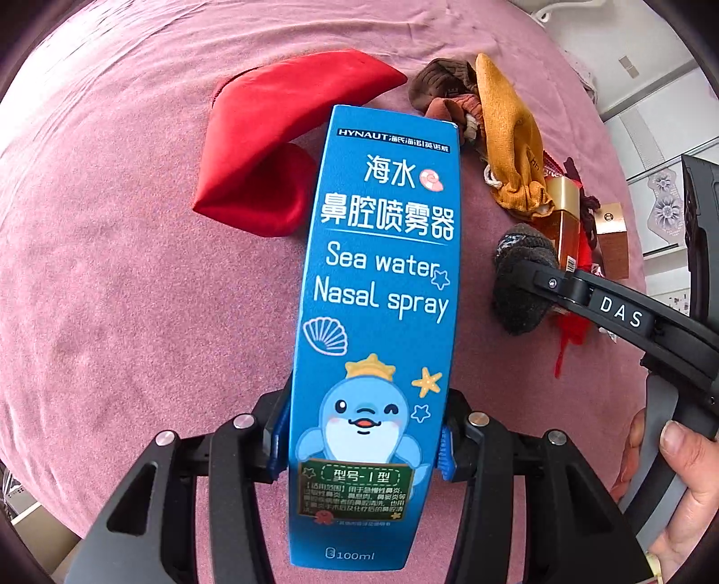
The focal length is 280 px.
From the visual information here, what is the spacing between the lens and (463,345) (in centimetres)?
17.0

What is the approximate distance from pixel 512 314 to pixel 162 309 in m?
0.203

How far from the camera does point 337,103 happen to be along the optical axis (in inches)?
4.14

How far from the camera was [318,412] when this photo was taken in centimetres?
7.2

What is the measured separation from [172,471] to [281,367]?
0.290 ft

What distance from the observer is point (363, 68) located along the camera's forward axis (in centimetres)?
11.7

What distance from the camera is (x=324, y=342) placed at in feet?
0.240

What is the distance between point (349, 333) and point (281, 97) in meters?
0.113

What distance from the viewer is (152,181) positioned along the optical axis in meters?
0.126

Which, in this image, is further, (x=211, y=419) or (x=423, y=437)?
(x=211, y=419)

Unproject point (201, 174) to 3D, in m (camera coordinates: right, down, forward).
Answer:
(-0.063, -0.050, 0.088)

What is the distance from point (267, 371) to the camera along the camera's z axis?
13.5 cm

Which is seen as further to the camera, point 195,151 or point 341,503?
point 195,151

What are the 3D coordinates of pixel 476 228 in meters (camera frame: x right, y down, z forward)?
(0.086, -0.053, 0.189)

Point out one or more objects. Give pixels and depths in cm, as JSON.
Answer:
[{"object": "nasal spray box", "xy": [377, 314], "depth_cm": 7.4}]

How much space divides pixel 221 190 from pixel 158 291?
3.04 inches

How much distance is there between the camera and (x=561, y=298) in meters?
0.122

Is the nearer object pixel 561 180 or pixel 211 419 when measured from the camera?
pixel 211 419
